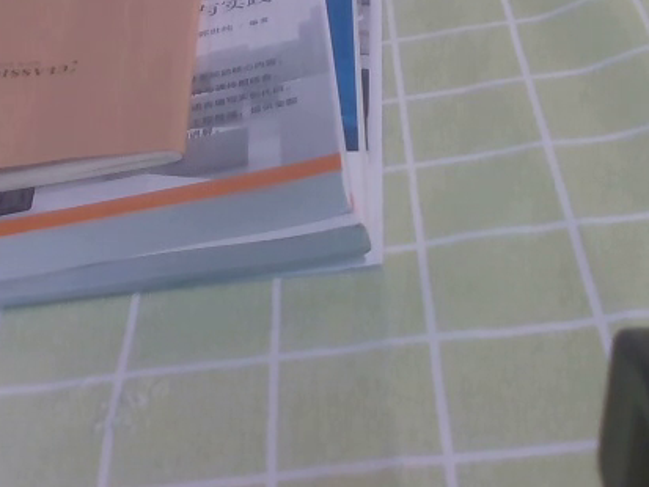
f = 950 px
Q: Would the surface at x=425, y=38 be more than 0.2 m from the camera in this shot? Reply YES or NO.
A: YES
Q: Is the surface at x=398, y=201 more remote from the camera than the surface at x=511, y=413? Reply YES or NO.
A: YES
Q: For the log: distance between the surface at x=134, y=252 and the surface at x=398, y=201?
A: Approximately 0.090 m
Q: Estimate the camera's range to the surface at x=2, y=376.
A: Approximately 0.304 m
Q: Where along the depth axis is the surface at x=517, y=128, counting from the camera?
A: Approximately 0.338 m
Q: The surface at x=409, y=10 and the surface at x=2, y=376: distance?
A: Approximately 0.222 m
